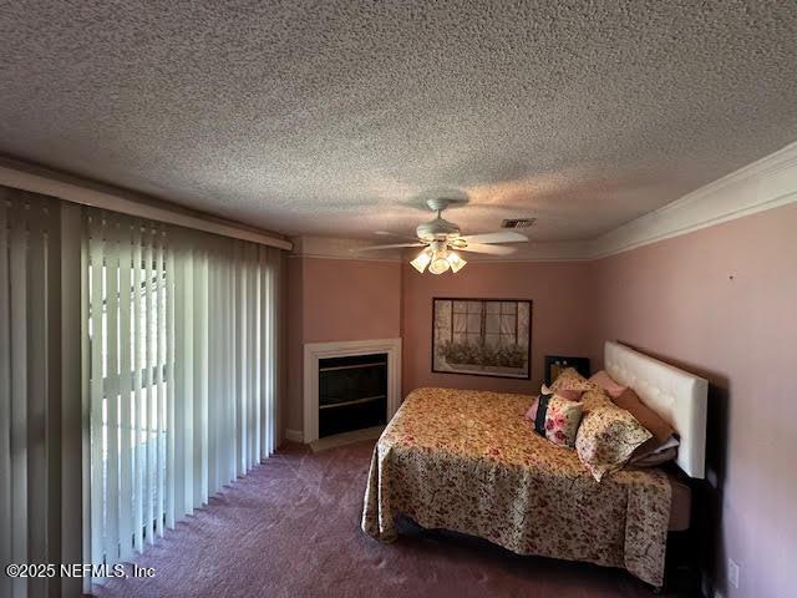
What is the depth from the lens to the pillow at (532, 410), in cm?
312.7
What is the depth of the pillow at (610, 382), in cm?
298.1
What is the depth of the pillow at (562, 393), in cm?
292.8
